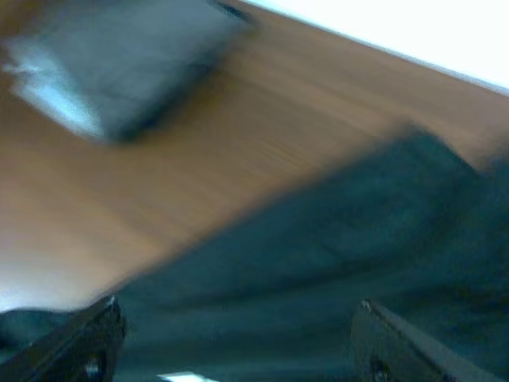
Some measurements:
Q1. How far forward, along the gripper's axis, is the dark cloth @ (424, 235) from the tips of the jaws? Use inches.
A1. 9.9 in

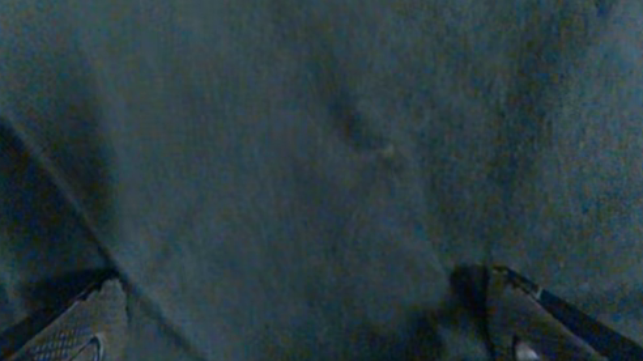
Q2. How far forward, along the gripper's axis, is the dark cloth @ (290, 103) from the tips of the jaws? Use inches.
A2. 1.0 in

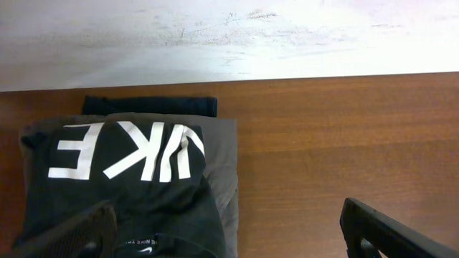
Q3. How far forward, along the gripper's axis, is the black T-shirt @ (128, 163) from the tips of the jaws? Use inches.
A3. 6.5 in

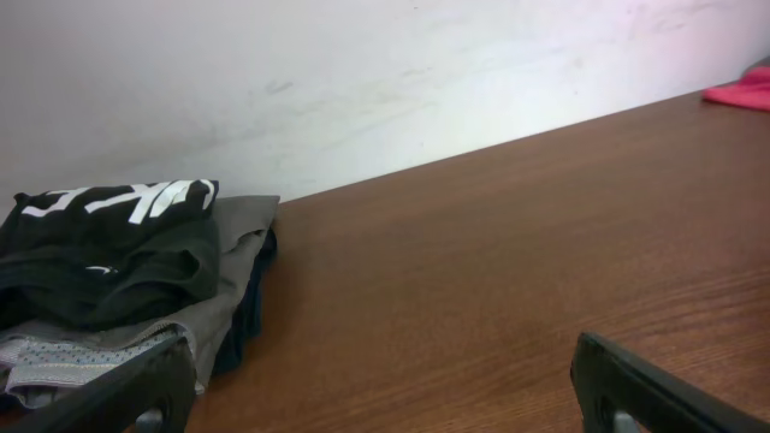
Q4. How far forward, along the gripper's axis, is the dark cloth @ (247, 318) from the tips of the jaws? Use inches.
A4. 8.6 in

